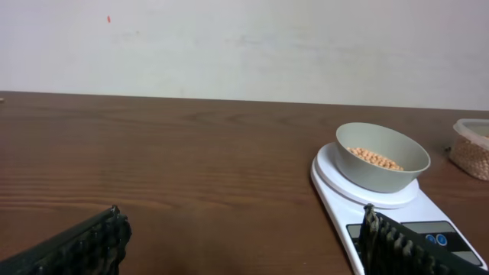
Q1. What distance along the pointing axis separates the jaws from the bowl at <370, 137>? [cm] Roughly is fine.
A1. 28 centimetres

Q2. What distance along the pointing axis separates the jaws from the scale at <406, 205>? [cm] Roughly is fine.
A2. 18 centimetres

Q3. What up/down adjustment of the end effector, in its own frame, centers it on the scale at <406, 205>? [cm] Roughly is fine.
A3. down 15 centimetres

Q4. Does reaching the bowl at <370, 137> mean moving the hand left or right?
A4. right

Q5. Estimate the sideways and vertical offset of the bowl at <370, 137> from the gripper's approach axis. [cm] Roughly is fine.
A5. right 19 centimetres, down 10 centimetres

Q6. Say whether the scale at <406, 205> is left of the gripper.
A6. no

